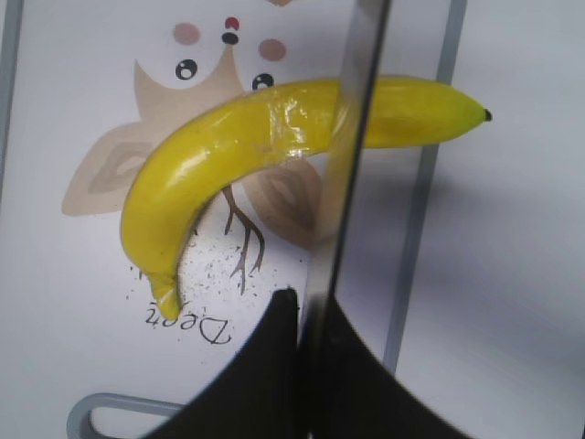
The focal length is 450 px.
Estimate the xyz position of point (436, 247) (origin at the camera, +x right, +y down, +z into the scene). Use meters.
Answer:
(0.078, 0.023, 0.248)

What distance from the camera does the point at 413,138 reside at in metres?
0.208

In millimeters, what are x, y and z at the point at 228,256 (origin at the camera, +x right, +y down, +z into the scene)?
(-36, 27, 242)

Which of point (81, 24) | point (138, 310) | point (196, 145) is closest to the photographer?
point (196, 145)

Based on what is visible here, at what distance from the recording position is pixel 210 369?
0.827ft

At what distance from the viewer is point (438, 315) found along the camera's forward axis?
0.831ft

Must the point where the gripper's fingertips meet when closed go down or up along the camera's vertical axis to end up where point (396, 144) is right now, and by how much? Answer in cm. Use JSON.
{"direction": "up", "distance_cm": 6.1}

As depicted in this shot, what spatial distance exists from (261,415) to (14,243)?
0.228 metres

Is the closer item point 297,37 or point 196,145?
point 196,145

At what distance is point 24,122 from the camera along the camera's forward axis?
0.763 ft

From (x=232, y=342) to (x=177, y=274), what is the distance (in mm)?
49

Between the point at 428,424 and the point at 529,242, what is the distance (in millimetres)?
213

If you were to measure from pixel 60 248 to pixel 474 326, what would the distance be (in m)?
0.231

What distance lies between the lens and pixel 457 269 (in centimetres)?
24.9

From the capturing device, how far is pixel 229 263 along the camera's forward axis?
9.54 inches

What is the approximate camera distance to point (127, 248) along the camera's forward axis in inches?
8.46

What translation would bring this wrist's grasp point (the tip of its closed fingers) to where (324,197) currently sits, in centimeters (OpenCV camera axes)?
(1.3, -3.7, 11.0)

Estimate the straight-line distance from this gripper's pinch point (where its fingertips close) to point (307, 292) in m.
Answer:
0.121

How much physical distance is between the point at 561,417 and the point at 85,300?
279 millimetres

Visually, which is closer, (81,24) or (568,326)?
(81,24)

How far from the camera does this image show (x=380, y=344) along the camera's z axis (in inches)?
9.86

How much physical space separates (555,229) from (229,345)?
7.43 inches

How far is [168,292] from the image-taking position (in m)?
0.231

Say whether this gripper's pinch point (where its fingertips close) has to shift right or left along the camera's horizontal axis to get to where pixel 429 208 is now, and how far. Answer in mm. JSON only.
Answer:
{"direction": "right", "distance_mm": 71}

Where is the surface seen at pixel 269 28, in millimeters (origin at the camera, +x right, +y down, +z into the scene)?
(-13, -89, 225)

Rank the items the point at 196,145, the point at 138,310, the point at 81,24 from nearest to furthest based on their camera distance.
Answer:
1. the point at 196,145
2. the point at 81,24
3. the point at 138,310

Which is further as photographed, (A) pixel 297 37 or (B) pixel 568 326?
(B) pixel 568 326
